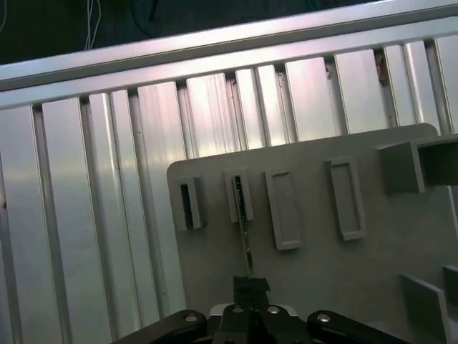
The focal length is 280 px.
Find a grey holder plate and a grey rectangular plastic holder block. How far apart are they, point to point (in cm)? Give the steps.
Grey holder plate: at (334, 240), depth ≈ 21.0 cm
Grey rectangular plastic holder block: at (346, 188), depth ≈ 20.3 cm
Difference across the image ≈ 4.0 cm
Depth difference = 21.0 − 20.3 = 0.7 cm
Straight-line distance = √(difference across the image² + depth difference²) = √(4.0² + 0.7²) = 4.1 cm
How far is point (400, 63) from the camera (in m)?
0.221
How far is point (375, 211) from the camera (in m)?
0.210
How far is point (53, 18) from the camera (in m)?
1.066
